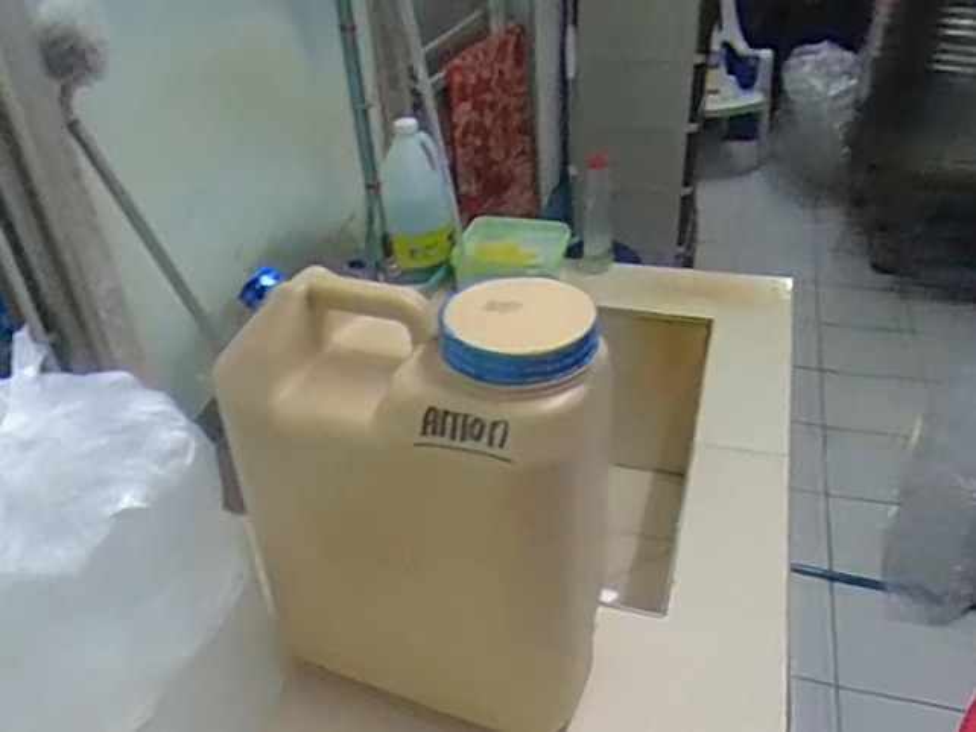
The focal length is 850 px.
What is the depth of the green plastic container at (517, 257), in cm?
165.7
